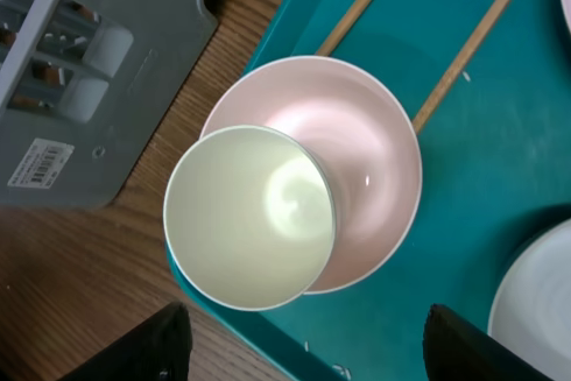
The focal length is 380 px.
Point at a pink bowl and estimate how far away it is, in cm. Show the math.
Position in the image: (310, 97)
Edge pixels: (264, 65), (391, 253)
Apparent size = sqrt((391 - 264)^2 + (253 - 65)^2) = 227 px
Physical size: about 11.3 cm
Distance = focal length * physical size / apparent size = 380 * 11.3 / 227 = 18.9 cm
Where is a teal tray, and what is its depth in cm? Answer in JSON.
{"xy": [540, 152], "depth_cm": 20.2}
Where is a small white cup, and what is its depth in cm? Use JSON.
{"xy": [221, 188], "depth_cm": 18.5}
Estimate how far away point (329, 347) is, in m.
0.235
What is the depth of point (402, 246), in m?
0.222
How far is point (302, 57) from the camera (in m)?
0.187
